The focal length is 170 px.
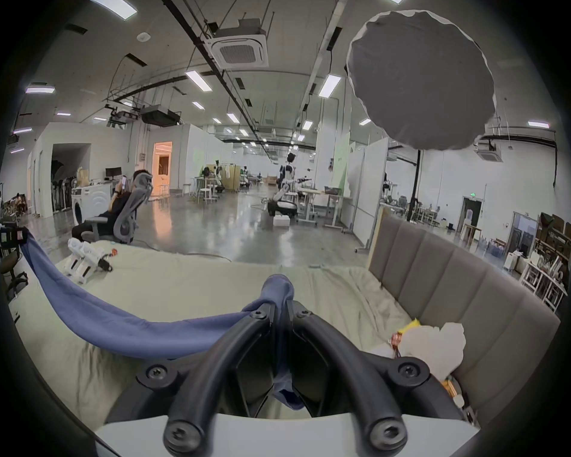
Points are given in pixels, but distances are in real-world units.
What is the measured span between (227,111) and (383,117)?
7161 mm

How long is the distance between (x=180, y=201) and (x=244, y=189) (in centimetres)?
266.9

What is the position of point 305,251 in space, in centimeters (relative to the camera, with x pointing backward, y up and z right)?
(-236.4, -31.5, 28.2)

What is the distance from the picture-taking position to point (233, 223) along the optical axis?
10.803 ft

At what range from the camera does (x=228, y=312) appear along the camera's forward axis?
0.541 m

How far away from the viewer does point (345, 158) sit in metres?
3.380

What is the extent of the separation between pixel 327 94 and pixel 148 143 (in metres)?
7.050

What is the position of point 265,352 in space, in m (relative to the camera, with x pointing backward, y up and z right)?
(-0.071, -0.062, -0.010)

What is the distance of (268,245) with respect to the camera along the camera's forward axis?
2445 millimetres

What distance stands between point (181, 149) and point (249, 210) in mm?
4094

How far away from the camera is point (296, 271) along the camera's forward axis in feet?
2.873

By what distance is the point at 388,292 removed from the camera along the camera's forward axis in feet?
2.284

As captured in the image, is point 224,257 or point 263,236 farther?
point 263,236

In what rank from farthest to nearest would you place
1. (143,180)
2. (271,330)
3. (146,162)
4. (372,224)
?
1. (146,162)
2. (372,224)
3. (143,180)
4. (271,330)

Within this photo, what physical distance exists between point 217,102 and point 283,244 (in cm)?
662.7

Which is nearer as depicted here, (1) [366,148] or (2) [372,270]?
(2) [372,270]

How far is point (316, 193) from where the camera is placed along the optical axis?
3676 millimetres

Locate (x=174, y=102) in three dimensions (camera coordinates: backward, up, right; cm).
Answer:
(-469.1, 508.9, -450.1)

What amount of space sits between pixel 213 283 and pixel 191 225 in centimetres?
271.5

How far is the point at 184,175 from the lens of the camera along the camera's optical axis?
5.581 m

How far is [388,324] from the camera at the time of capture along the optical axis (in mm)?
498

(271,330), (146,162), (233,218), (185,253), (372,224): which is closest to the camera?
(271,330)

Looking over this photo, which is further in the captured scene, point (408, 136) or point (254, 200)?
point (254, 200)
